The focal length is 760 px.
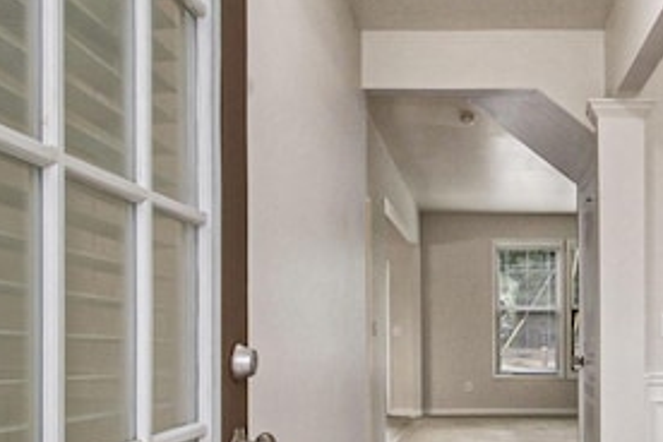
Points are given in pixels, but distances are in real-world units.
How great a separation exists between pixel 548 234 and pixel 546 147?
17.9ft

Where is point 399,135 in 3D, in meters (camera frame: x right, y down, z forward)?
(0.56, -0.64, 6.06)

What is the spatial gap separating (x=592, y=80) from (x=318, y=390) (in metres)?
2.07

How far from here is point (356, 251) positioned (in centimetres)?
363

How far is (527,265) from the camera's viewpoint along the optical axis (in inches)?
375

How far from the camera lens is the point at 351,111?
3.62 metres

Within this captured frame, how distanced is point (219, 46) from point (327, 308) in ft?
6.23

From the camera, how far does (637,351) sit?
10.8 ft

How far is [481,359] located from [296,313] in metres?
7.33

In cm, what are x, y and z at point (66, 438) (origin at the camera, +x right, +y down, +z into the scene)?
(-27, 23, 82)

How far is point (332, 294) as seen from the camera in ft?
10.0

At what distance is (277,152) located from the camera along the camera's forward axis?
7.63ft

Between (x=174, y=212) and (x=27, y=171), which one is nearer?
(x=27, y=171)

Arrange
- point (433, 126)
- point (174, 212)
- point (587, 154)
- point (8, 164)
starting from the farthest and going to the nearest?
point (433, 126) > point (587, 154) > point (174, 212) > point (8, 164)

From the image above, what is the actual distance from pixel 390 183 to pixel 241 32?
18.1 ft

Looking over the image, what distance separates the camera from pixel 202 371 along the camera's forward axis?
1.05 metres

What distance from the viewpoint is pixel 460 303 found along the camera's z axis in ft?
31.2

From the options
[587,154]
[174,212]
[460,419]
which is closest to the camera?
[174,212]

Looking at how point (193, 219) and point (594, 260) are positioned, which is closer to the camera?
point (193, 219)

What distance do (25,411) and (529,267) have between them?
30.1 feet

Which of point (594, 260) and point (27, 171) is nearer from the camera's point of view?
point (27, 171)

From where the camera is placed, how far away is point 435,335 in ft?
31.2

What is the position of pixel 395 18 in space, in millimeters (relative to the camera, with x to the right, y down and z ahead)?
(318, -930, 3724)
